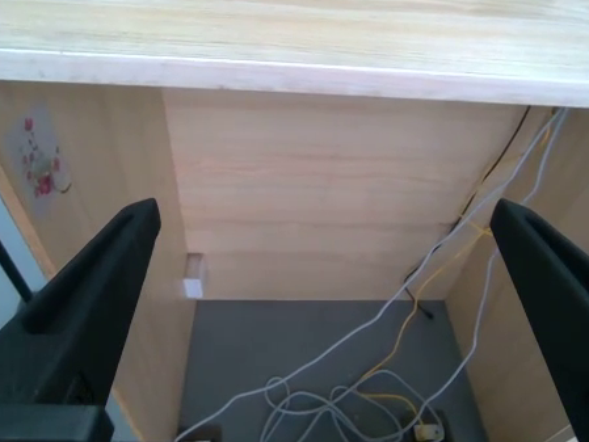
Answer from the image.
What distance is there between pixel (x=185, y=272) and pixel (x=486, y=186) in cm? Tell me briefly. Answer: Estimated: 74.4 cm.
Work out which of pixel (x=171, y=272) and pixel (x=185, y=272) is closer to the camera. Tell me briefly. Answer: It looks like pixel (x=171, y=272) is nearer.
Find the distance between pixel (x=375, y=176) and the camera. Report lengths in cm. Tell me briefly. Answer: Roughly 97.9 cm from the viewpoint.
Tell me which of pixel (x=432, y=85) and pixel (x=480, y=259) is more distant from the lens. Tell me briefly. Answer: Pixel (x=480, y=259) lies farther out.
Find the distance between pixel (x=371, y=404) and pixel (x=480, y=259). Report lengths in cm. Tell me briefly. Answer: I'd say 46.9 cm.
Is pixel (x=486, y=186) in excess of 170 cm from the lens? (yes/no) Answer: no
